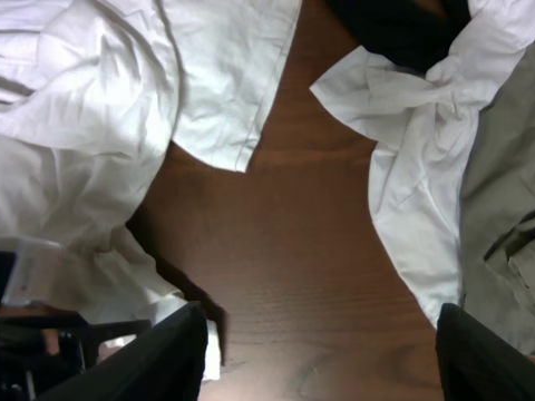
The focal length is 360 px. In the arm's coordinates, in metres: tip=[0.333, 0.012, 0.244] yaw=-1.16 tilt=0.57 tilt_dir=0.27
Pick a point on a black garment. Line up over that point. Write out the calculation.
Black garment: at (400, 32)
Going straight down, the gripper lands at: (299, 269)
Offset right in the picture ≈ 0.097 m
Offset up in the picture ≈ 0.236 m
Picture right, in the arm's axes = (cos(yaw), sin(yaw)) = (cos(-1.16), sin(-1.16)) = (0.399, -0.917)
Picture up, in the arm's axes = (-sin(yaw), cos(yaw)) = (0.917, 0.399)
Move = offset right × picture right + offset up × picture up = 0.097 × (0.399, -0.917) + 0.236 × (0.917, 0.399) = (0.255, 0.005) m
New position = tip + move = (0.333, 0.012) + (0.255, 0.005) = (0.588, 0.017) m
Distance to move = √(0.255² + 0.005²) = 0.255 m
Lined up before moving (within 0.02 m)? 0.255 ≥ 0.02, so no
